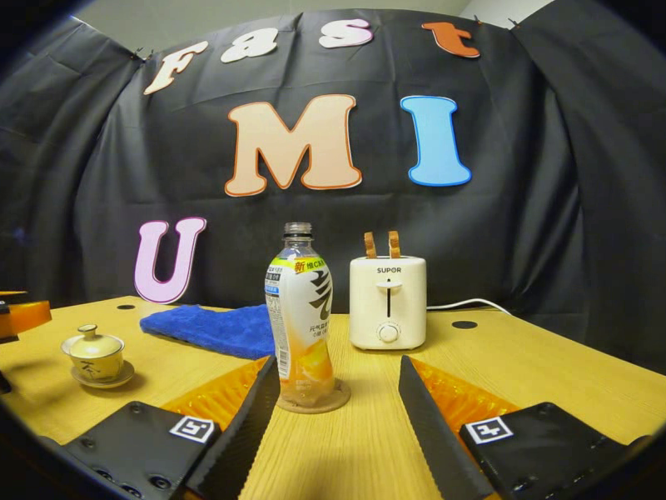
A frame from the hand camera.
Q: Is the camera closer to the spot at pixel (x=171, y=113) than to the white toaster at (x=388, y=301)?
A: no
Q: Is the camera closer to the spot at pixel (x=204, y=147) than to the round coaster at (x=337, y=397)?
A: no
Q: Depth reading at the spot at pixel (x=193, y=240), in centimeters?
A: 78.2 cm
Q: What is the depth value of the spot at pixel (x=551, y=216), in centimeters?
A: 60.9 cm
Q: What's the camera depth reading for the spot at pixel (x=340, y=305), in centimeters?
A: 77.9 cm
